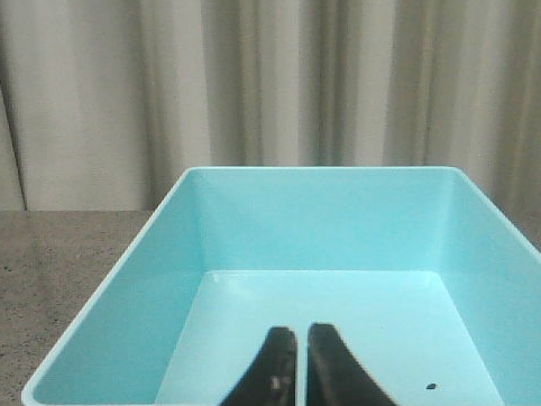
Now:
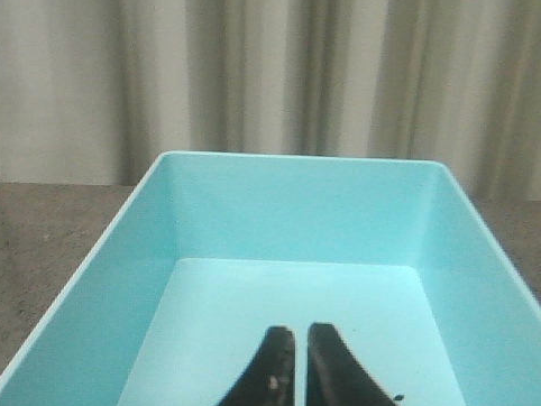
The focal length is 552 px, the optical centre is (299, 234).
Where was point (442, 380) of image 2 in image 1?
[471, 371]
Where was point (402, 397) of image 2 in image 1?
[434, 386]
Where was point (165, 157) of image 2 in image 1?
[190, 172]
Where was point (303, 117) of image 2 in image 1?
[320, 138]
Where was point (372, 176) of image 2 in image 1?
[390, 182]
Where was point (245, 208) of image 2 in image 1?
[268, 218]
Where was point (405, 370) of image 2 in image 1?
[433, 363]
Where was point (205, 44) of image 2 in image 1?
[226, 72]
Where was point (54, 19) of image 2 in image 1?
[84, 54]
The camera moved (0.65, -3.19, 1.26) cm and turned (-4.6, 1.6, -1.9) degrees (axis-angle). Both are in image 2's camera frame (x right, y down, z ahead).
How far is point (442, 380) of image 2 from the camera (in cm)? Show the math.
Same point in image 1: (471, 371)
Lens distortion: small
Without the rotation = (471, 371) rotated by (4.6, -1.6, 1.9) degrees = (448, 329)
Parallax in y = 329 - 380 = -51 px
Pixels from centre = 329 - 234 = 95 px
Depth = (focal length * move down - pixels from centre * move ahead) / parallax = (552 * (-3.19) - 95 * 1.26) / (-51) = (-1760.88 - 119.7) / (-51) = -1880.58 / (-51) = 36.9 cm
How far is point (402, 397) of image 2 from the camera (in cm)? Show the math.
Same point in image 1: (434, 386)
Lens distortion: small
Without the rotation = (434, 386) rotated by (4.6, -1.6, 1.9) degrees = (411, 342)
Parallax in y = 342 - 397 = -55 px
Pixels from centre = 342 - 234 = 108 px
Depth = (focal length * move down - pixels from centre * move ahead) / parallax = (552 * (-3.19) - 108 * 1.26) / (-55) = (-1760.88 - 136.08) / (-55) = -1896.96 / (-55) = 34.5 cm
